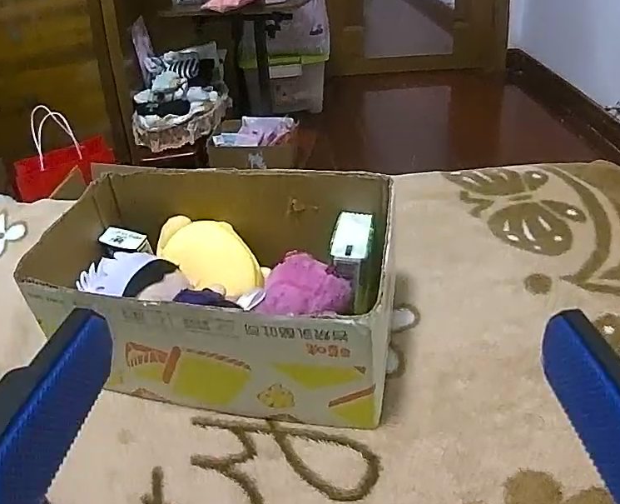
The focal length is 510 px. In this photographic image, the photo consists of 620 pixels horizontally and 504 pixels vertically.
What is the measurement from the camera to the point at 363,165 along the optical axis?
152.1 cm

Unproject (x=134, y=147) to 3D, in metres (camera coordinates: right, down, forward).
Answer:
(-0.528, -0.298, 1.453)

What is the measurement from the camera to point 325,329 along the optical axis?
0.268 m

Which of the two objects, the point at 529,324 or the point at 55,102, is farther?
the point at 55,102

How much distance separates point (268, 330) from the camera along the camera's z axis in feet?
0.908

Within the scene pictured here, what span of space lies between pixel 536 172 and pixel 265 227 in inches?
13.22

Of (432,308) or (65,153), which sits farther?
(65,153)

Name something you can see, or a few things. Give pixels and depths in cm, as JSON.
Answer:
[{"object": "tan flowered blanket", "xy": [497, 446], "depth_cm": 30.4}, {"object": "small laden table", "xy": [263, 8], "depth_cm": 117.7}, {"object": "yellow plush toy", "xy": [210, 251], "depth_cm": 38.7}, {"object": "cardboard box", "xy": [239, 376], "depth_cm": 31.3}, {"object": "pink plush", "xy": [310, 288], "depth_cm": 33.3}, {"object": "green carton", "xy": [355, 242], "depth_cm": 36.0}]

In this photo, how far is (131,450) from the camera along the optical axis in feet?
1.070

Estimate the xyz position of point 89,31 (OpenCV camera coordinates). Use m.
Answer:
(-0.669, -0.632, 1.327)

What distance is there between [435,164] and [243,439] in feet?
4.312

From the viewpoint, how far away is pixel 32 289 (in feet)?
1.001

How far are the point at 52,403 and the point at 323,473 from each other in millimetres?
256

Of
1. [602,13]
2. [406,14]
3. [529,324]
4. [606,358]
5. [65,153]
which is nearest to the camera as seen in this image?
[606,358]

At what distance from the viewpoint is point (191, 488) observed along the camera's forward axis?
303 millimetres

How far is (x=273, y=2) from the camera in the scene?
3.848ft

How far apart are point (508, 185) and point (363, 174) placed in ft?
0.801

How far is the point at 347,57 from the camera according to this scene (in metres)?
2.010
